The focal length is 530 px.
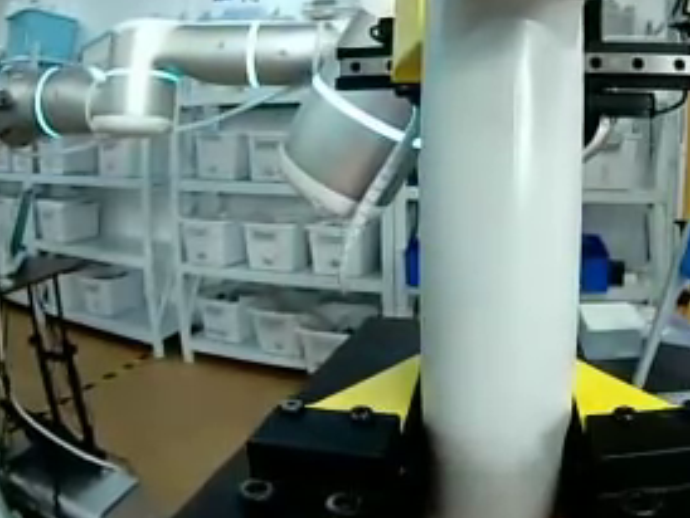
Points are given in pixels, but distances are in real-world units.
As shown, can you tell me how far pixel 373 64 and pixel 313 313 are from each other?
2424 millimetres

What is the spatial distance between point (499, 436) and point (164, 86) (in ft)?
2.655

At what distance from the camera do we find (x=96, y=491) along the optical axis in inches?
43.91

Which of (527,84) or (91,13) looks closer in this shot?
(527,84)

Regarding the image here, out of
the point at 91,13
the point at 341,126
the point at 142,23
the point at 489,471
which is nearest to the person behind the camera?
the point at 489,471

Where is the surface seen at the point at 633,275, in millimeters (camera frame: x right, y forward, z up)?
(1236, 2072, -102)

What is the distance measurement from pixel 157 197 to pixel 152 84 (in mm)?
2476

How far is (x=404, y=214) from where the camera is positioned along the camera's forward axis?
7.389 feet

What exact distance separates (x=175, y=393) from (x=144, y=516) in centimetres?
125.9

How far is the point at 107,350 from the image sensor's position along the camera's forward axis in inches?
114.11

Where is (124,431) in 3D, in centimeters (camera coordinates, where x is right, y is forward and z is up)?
(-96.6, 204.3, -74.0)

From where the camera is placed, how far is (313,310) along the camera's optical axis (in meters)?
2.631

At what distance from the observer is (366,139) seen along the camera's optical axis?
1.245ft

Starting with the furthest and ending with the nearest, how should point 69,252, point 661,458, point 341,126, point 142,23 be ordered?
point 69,252 → point 142,23 → point 341,126 → point 661,458

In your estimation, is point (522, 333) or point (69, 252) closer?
point (522, 333)

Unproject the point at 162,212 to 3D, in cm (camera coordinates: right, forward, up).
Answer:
(-111.7, 308.8, 23.7)

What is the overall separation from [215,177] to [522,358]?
104.54 inches

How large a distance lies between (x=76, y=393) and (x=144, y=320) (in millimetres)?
1345

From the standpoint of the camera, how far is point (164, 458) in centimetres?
187.3

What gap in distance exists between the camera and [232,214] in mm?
3009

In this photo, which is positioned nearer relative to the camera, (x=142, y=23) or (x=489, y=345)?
(x=489, y=345)

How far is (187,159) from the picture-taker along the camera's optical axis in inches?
110.69

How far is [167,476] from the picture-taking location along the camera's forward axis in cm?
175.5
